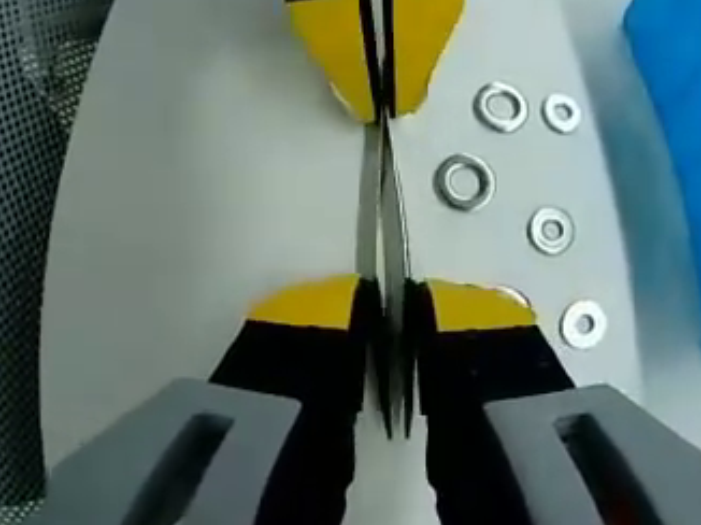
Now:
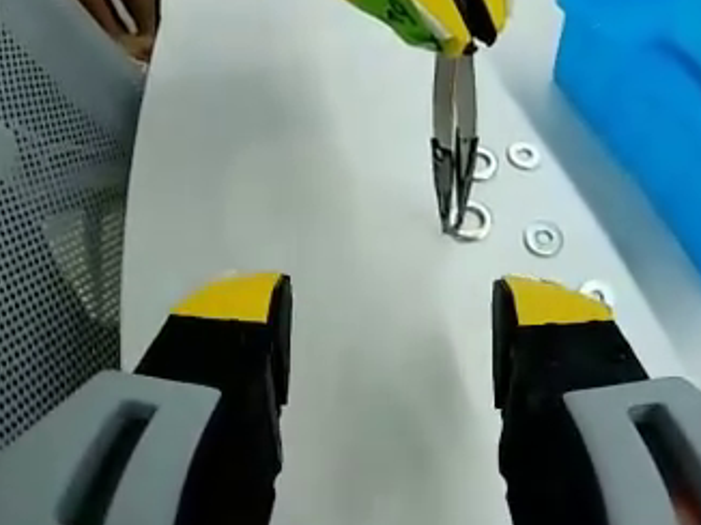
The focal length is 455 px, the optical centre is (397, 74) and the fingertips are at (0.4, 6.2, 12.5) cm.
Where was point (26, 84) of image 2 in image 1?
out of view
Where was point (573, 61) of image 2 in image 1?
[651, 11]
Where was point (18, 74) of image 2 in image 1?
out of view
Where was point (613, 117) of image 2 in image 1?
[676, 98]
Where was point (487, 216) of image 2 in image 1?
[491, 181]
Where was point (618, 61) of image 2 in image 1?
out of view
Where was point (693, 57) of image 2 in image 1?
out of view
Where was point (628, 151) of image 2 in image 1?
[680, 148]
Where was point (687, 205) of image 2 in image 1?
out of view
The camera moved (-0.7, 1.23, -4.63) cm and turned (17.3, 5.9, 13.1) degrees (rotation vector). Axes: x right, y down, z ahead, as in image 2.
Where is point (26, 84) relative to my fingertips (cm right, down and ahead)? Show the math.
Match in image 1: out of view, so can't triangulate
Estimated depth ≈ 17.9 cm
Right of the camera ≈ -19.3 cm
Down from the camera ≈ 0.6 cm
From the fingertips = (right, down, depth) - fingertips = (-19.3, 0.6, 17.9) - (0.4, 6.2, 12.5) = (-19.7, -5.6, 5.4) cm
Would closing now pinch that exact spot? no
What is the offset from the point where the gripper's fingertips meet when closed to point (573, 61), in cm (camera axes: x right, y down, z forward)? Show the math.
Match in image 1: (651, 11)
Lens distortion: too large to triangulate
Estimated depth ≈ 21.9 cm
Right of the camera ≈ 8.9 cm
Down from the camera ≈ -0.6 cm
From the fingertips = (right, down, depth) - fingertips = (8.9, -0.6, 21.9) - (0.4, 6.2, 12.5) = (8.5, -6.8, 9.4) cm
Would closing now pinch that exact spot? no
